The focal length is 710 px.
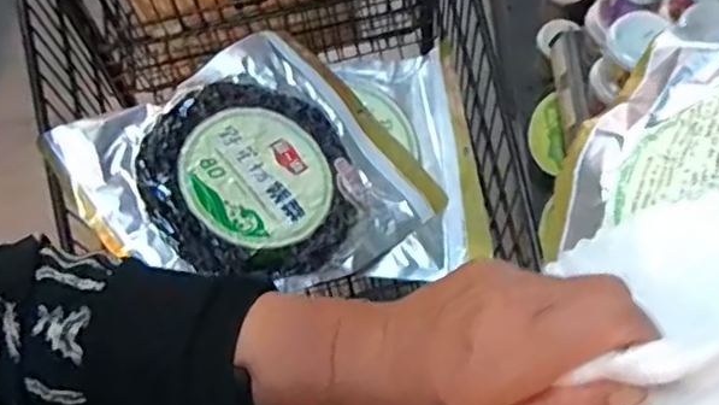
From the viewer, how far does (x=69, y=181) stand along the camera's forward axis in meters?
0.606

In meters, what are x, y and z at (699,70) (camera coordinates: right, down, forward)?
(0.191, -0.074, 0.388)

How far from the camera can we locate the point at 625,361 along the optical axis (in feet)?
0.897

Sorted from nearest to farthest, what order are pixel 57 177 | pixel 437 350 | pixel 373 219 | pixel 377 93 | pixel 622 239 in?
pixel 437 350 < pixel 622 239 < pixel 57 177 < pixel 373 219 < pixel 377 93

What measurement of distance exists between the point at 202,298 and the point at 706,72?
296 mm

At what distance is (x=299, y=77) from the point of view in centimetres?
74.9

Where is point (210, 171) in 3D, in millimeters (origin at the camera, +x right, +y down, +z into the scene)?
(-135, -28, 648)

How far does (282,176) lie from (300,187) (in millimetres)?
20

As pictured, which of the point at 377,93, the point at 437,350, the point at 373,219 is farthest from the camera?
the point at 377,93

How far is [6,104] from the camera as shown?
1.675 metres

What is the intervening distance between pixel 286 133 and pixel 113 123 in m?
0.158

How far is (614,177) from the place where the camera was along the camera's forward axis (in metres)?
0.369

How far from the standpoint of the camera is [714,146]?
33.9 cm

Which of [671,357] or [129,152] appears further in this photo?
[129,152]

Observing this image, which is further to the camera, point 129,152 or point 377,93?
point 377,93

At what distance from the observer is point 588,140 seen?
402 millimetres

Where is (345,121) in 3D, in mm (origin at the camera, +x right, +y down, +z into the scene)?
(-15, -86, 750)

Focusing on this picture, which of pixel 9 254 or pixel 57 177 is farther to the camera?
pixel 57 177

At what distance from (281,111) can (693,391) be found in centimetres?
51.2

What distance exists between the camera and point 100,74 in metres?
0.861

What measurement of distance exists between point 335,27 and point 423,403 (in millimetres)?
762

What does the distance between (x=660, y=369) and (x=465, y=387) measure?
0.249ft

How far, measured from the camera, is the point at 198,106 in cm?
67.9
